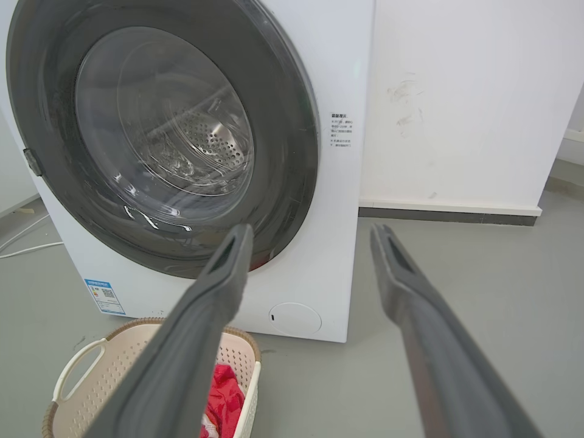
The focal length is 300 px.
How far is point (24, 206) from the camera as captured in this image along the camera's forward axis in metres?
1.35

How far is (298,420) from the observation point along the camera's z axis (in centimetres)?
56.3

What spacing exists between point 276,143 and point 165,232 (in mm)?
283

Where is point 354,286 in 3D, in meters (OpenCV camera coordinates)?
(0.174, 0.191, 0.844)

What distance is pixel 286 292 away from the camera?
0.61 meters

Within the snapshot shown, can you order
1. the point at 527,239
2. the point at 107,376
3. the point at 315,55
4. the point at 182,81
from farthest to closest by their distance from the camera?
the point at 527,239, the point at 107,376, the point at 182,81, the point at 315,55

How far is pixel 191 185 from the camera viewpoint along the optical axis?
1.916 feet

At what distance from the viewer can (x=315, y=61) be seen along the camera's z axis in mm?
379

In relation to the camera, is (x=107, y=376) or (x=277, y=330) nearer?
(x=107, y=376)

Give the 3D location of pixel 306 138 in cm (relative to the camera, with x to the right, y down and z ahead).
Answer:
(1.7, -10.1, 37.4)

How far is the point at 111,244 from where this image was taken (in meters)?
0.57

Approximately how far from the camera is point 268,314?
65.5cm

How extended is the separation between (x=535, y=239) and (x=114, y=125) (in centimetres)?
126.3

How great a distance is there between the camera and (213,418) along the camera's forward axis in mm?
463

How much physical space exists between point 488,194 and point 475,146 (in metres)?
0.19

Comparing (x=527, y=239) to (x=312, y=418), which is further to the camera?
(x=527, y=239)

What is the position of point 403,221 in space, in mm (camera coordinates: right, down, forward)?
(420, 10, 1120)

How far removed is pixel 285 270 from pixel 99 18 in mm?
468

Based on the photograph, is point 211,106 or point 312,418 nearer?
point 211,106

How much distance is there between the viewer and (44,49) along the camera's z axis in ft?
1.36

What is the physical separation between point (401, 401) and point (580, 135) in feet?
4.98

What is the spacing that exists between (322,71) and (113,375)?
2.082 ft

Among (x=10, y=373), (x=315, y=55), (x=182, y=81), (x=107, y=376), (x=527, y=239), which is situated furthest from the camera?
(x=527, y=239)
